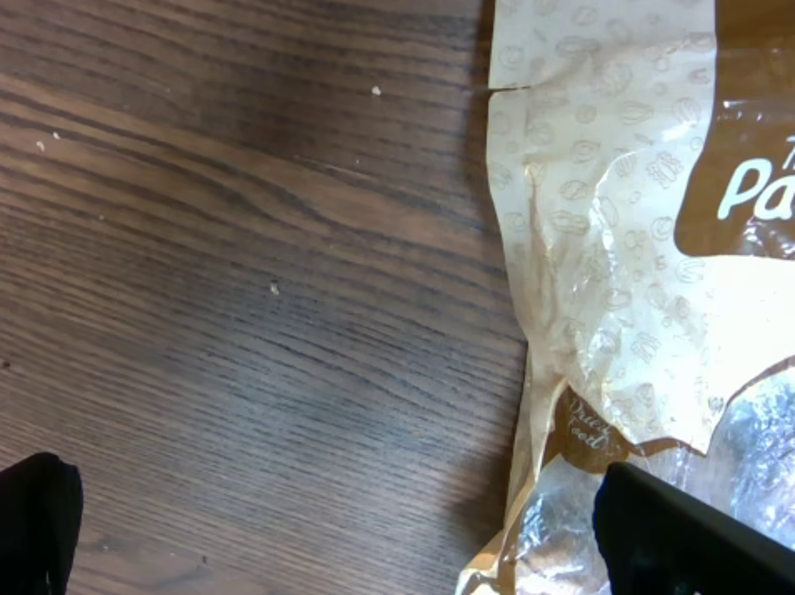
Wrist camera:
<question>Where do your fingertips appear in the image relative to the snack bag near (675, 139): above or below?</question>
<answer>below</answer>
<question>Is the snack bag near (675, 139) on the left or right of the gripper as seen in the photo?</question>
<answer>right</answer>
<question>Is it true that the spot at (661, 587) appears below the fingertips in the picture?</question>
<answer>yes</answer>
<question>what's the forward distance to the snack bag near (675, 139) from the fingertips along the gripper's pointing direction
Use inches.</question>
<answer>1.7 in</answer>
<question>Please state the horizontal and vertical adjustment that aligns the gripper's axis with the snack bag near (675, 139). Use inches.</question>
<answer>right by 2.8 in, up by 2.1 in</answer>
